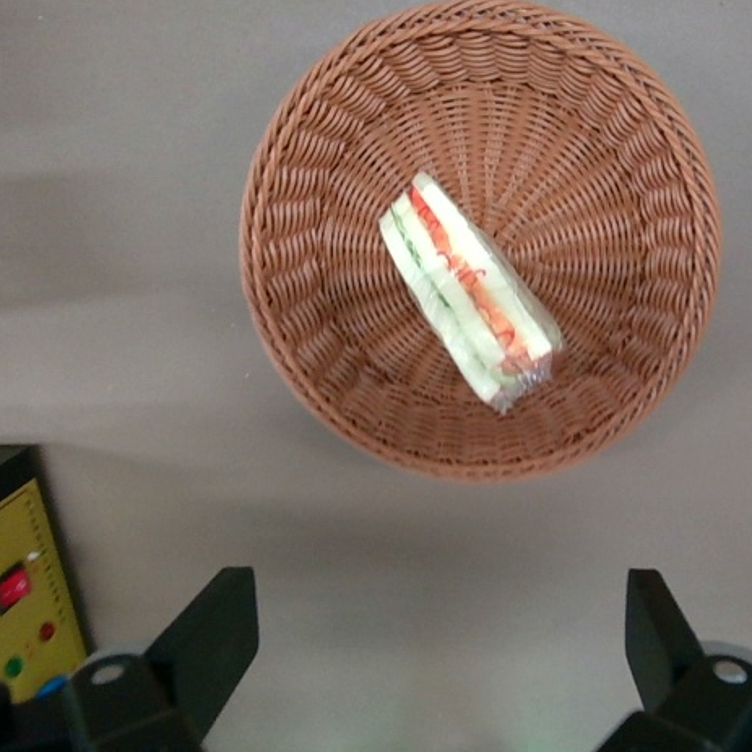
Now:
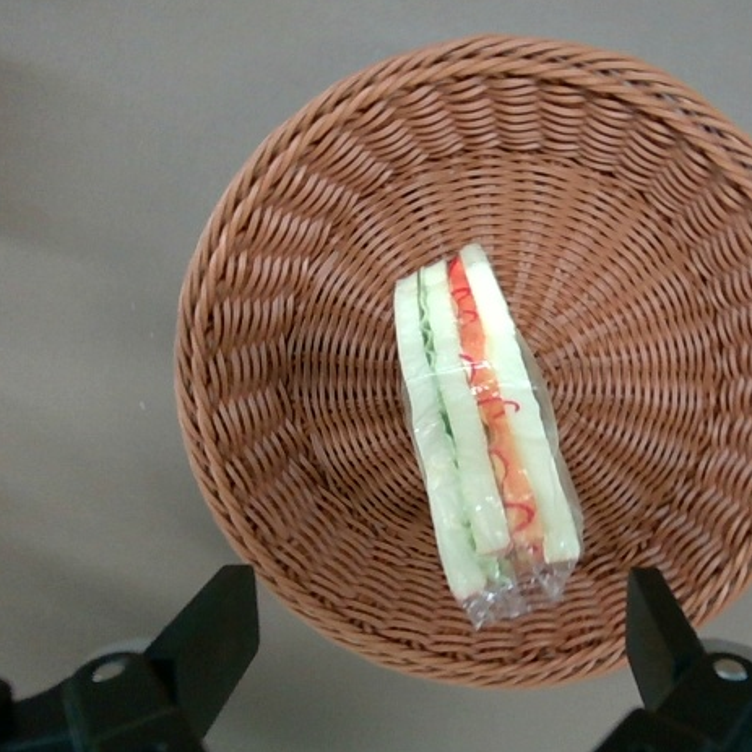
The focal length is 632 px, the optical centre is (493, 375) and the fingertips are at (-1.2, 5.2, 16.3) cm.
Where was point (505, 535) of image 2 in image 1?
[501, 352]
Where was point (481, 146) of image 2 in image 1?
[398, 99]
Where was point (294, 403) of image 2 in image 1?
[346, 333]
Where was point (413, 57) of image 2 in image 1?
[324, 61]
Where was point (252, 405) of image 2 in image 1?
[318, 343]
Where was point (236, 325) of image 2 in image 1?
[286, 293]
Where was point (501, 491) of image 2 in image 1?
[490, 328]
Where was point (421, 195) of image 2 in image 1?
[371, 152]
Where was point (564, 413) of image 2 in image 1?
[532, 267]
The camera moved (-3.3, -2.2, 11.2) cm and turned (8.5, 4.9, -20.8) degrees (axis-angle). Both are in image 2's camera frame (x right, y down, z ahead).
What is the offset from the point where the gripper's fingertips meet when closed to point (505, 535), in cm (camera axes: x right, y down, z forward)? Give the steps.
Same point in image 1: (501, 352)
Lens distortion: small
Without the rotation = (501, 352) rotated by (-8.5, -4.9, 20.8) degrees = (439, 439)
Shift in y = 439 - 535 = -96 px
Pixels from centre = 439 - 375 = 64 px
Depth = (focal length * move down - pixels from centre * move ahead) / shift = (632 * (-2.2) - 64 * 11.2) / (-96) = (-1390.4 - 716.8) / (-96) = -2107.2 / (-96) = 21.9 cm
Right of the camera = (x - centre x) * depth / focal length = (505 - 493) * 21.9 / 632 = 0.4 cm
Down from the camera = (y - centre y) * depth / focal length = (535 - 375) * 21.9 / 632 = 5.5 cm
From the fingertips = (right, down, depth) - fingertips = (0.4, 5.5, 21.9) - (-1.2, 5.2, 16.3) = (1.6, 0.3, 5.6) cm
Would closing now pinch that exact spot? no
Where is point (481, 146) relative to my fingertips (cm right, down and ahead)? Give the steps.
Same point in image 1: (398, 99)
Lens distortion: small
Without the rotation = (398, 99) rotated by (-8.5, -4.9, 20.8) degrees = (434, 177)
Shift in x = 434 - 481 = -47 px
Pixels from centre = 434 - 493 = -59 px
Depth = (focal length * move right - pixels from centre * move ahead) / shift = (632 * (-3.3) - (-59) * 11.2) / (-47) = (-2085.6 - (-660.8)) / (-47) = -1424.8 / (-47) = 30.3 cm
Right of the camera = (x - centre x) * depth / focal length = (481 - 493) * 30.3 / 632 = -0.6 cm
Down from the camera = (y - centre y) * depth / focal length = (146 - 375) * 30.3 / 632 = -11.0 cm
From the fingertips = (right, down, depth) - fingertips = (-0.6, -11.0, 30.3) - (-1.2, 5.2, 16.3) = (0.6, -16.2, 14.0) cm
Would closing now pinch that exact spot? no
